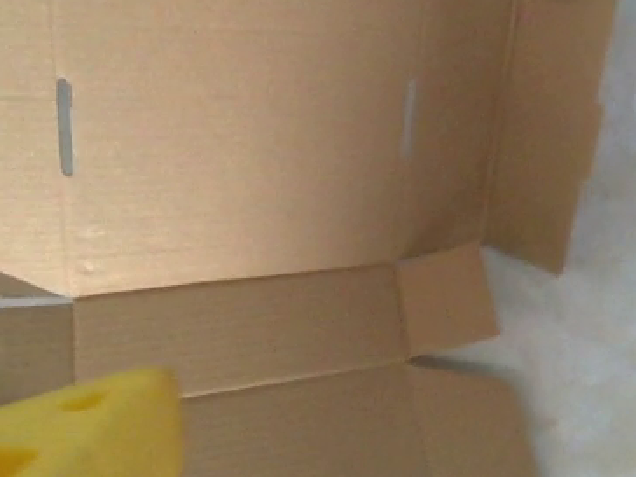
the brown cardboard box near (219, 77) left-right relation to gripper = left
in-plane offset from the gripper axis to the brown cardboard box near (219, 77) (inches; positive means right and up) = [-3, -1]
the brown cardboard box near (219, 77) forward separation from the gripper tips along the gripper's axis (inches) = 8
